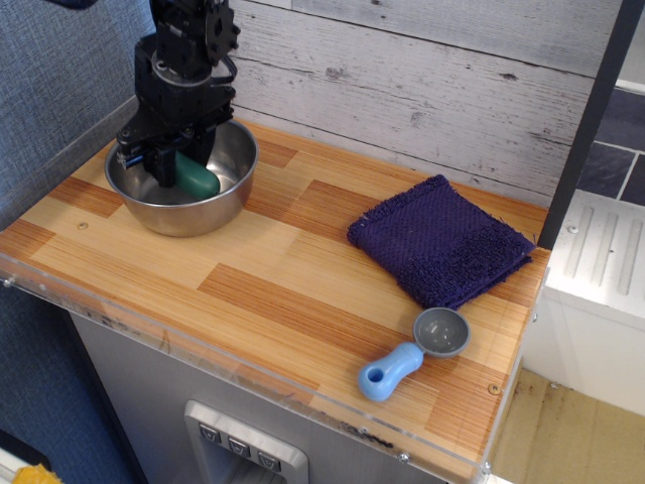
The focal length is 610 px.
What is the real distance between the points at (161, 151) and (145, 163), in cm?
4.3
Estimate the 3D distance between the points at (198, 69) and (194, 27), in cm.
2.9
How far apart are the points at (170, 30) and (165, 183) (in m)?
0.131
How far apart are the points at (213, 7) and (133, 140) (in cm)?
11.4
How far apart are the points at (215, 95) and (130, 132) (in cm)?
7.5
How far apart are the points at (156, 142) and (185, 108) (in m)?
0.035
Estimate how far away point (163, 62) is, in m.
0.406
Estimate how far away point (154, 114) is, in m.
0.442
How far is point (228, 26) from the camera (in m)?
0.395
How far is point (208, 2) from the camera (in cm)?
35.5
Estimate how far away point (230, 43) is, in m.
0.413
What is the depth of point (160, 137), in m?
0.446
